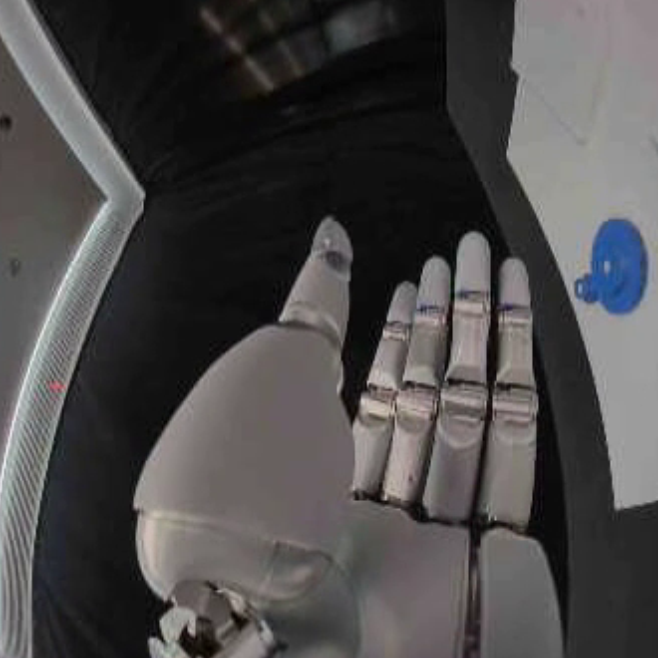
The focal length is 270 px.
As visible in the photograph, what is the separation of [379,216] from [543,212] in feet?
1.83

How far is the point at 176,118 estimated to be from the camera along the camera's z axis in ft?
3.66

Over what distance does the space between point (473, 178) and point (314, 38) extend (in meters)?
0.74

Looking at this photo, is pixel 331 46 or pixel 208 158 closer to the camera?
pixel 331 46

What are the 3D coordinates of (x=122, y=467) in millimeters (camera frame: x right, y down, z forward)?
(-708, 375, 712)

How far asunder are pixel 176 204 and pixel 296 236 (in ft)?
2.84

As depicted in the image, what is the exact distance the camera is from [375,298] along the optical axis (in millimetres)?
674

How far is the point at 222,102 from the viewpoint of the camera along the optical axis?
1051 mm

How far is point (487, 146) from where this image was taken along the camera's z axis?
377 mm

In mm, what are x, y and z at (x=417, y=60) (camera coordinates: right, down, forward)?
(341, -826, 816)

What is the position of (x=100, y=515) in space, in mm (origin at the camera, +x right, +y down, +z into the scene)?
(-816, 527, 661)

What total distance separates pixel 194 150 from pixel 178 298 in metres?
0.77

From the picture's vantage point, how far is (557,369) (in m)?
0.26

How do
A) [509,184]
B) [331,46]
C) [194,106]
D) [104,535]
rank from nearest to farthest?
[509,184], [104,535], [331,46], [194,106]

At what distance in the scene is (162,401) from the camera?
0.76 meters

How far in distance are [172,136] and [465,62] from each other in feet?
4.73

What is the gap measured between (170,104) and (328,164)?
0.91 metres

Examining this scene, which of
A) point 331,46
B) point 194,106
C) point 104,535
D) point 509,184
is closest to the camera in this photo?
point 509,184

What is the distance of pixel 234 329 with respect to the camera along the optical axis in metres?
0.78

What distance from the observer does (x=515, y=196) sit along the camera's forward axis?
31.9 centimetres

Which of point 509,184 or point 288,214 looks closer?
point 509,184

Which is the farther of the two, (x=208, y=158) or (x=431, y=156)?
(x=208, y=158)

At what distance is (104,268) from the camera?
1209 mm
